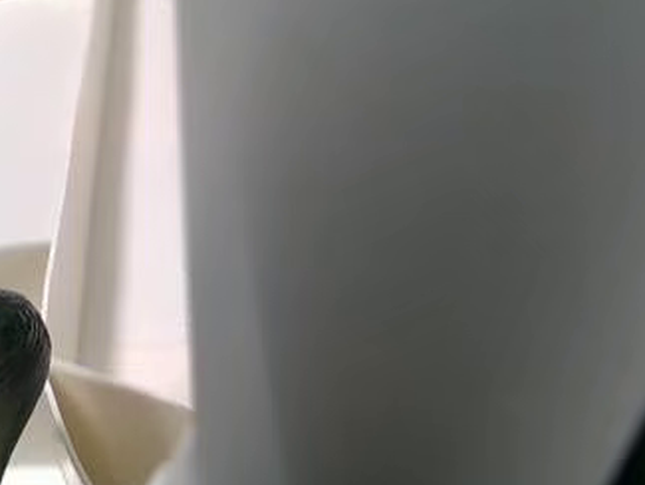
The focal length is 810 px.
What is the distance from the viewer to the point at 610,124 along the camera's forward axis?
57mm

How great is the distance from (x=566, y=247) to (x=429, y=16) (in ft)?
0.061

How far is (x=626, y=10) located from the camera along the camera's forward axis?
0.059 meters

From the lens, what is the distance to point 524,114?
56mm

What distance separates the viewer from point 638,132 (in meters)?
0.055

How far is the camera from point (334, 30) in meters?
0.056

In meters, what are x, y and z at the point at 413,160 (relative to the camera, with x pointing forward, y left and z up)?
(0.052, -0.006, 0.005)

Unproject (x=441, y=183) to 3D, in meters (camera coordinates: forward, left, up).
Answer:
(0.054, -0.008, 0.004)

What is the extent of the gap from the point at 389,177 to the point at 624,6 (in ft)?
0.073

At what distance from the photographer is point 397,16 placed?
5.9 centimetres

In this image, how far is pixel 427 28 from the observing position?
5.7cm

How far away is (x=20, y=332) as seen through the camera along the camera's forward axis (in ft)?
0.286

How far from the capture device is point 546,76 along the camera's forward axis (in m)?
0.058

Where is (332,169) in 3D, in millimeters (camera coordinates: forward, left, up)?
(49, 0, 4)
